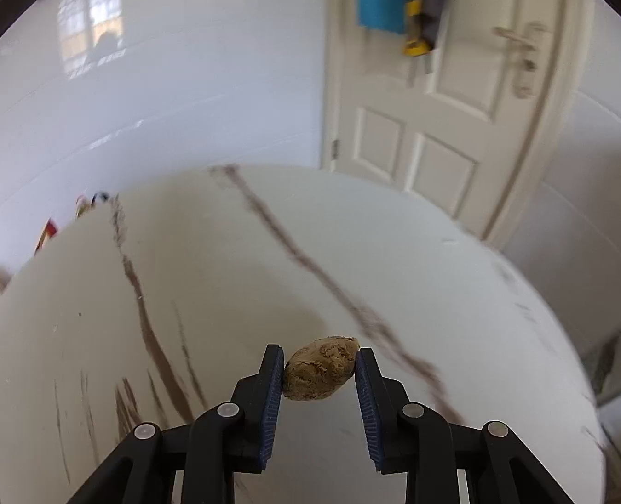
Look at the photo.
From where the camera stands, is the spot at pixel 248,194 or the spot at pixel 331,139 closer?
The spot at pixel 248,194.

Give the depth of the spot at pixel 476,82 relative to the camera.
69.1 centimeters.

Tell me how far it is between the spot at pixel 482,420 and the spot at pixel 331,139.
145.4 centimeters.

